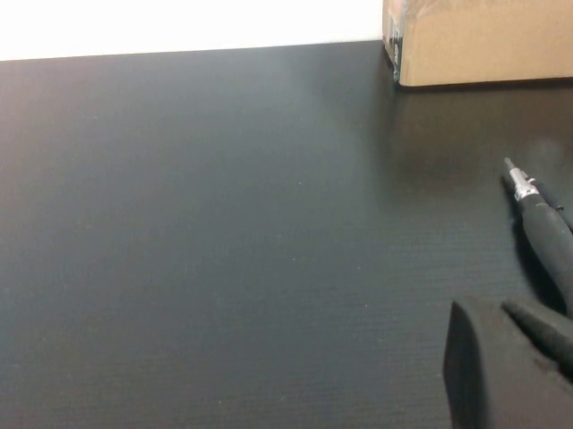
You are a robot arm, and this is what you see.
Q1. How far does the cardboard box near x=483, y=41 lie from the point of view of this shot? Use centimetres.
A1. Approx. 44.9 cm

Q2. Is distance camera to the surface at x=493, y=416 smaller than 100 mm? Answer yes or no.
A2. Yes

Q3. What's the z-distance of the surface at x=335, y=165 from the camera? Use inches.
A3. Approx. 16.2 in

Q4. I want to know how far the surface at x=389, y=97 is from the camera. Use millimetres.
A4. Approx. 486 mm

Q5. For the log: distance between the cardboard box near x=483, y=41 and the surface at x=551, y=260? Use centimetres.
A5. Approx. 22.2 cm

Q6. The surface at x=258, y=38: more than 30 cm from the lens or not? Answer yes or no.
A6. Yes

